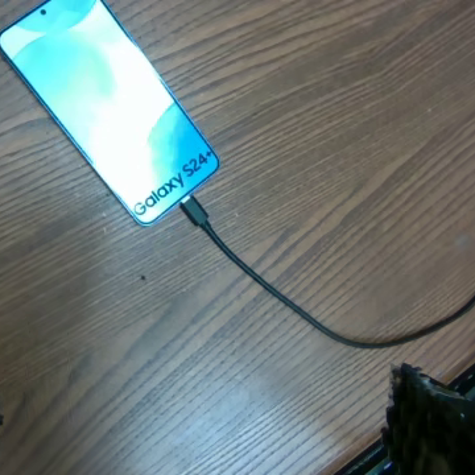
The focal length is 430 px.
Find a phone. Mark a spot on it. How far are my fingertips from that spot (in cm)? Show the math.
Where the fingertips would meet: at (190, 389), depth ≈ 9.5 cm
Phone: at (75, 57), depth ≈ 28.5 cm
Forward = object depth - fingertip depth = 28.5 - 9.5 = 19.0 cm
Right of the fingertips ≈ -7.9 cm
Down from the fingertips ≈ -15.4 cm
Distance = √(forward² + right² + down²) = √(19.0² + (-7.9)² + (-15.4)²) = 25.7 cm
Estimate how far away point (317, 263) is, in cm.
34.9
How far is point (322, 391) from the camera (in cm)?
35.8
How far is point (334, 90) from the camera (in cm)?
34.4
